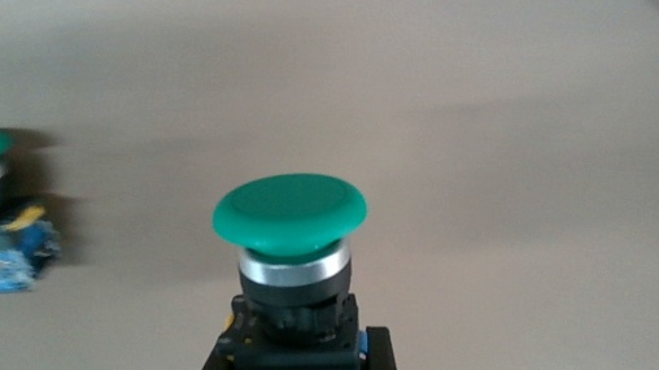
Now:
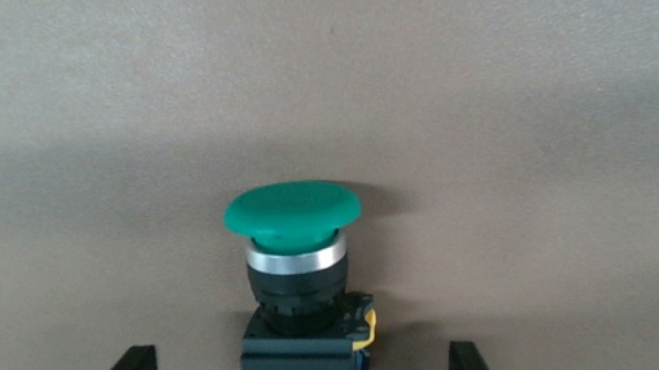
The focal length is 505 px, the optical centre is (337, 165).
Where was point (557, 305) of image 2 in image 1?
[155, 195]
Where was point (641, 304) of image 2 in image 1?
[202, 192]
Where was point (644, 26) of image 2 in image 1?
[167, 26]
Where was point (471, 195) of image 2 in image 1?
[89, 132]
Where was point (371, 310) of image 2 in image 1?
[40, 205]
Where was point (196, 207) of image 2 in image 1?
out of view
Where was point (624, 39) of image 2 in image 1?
[157, 35]
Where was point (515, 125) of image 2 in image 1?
[104, 89]
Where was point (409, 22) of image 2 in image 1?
[22, 25]
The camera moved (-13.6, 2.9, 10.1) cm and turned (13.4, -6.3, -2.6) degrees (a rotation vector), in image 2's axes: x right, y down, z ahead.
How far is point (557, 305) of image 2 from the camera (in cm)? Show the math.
Match in image 1: (155, 195)
Lens distortion: small
Corrected for the turn = (155, 195) rotated by (-13.4, 6.3, 2.6) degrees = (206, 307)
Disparity in x = 206 - 557 = -351 px
Pixels from centre = 206 - 337 = -131 px
Depth = (focal length * move right - pixels from centre * move ahead) / disparity = (505 * (-13.6) - (-131) * 10.1) / (-351) = (-6868 - (-1323.1)) / (-351) = -5544.9 / (-351) = 15.8 cm
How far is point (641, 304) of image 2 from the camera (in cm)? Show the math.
Match in image 1: (202, 192)
Lens distortion: small
Corrected for the turn = (202, 192) rotated by (-13.4, 6.3, 2.6) degrees = (252, 307)
Disparity in x = 252 - 641 = -389 px
Pixels from centre = 252 - 337 = -85 px
Depth = (focal length * move right - pixels from centre * move ahead) / disparity = (505 * (-13.6) - (-85) * 10.1) / (-389) = (-6868 - (-858.5)) / (-389) = -6009.5 / (-389) = 15.4 cm
